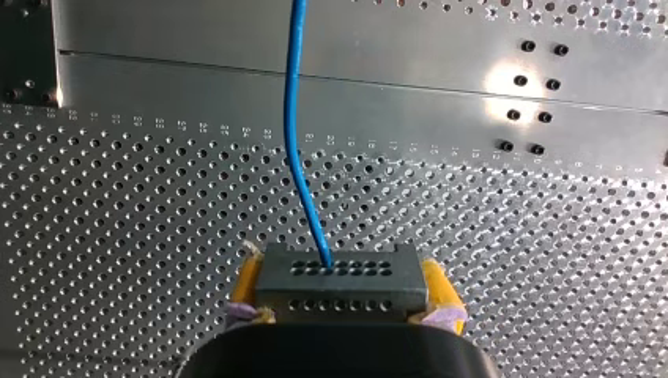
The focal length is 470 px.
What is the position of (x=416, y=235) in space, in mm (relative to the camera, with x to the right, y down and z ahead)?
(82, 34, 480)

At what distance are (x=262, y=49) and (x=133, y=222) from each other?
21.3 cm

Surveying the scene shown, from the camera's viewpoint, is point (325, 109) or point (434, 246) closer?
point (325, 109)

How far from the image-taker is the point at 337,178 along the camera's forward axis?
1.516 feet

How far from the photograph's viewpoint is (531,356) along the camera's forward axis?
1.720 ft

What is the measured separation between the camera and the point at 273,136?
1.470 feet

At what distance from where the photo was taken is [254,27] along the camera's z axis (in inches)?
16.48

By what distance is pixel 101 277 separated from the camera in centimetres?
49.4

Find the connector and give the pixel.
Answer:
(339, 281)

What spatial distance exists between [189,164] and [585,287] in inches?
16.64

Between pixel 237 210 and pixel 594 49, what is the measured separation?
0.36 meters

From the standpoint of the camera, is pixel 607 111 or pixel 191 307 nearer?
pixel 607 111

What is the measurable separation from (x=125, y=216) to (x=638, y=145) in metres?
0.50

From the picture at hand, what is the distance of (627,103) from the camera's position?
44.0 centimetres

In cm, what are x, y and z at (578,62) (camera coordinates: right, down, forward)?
(21.9, -12.6, 42.9)

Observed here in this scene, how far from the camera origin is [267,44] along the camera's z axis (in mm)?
423

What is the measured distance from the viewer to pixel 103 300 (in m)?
0.50

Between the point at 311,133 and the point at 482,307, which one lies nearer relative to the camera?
the point at 311,133
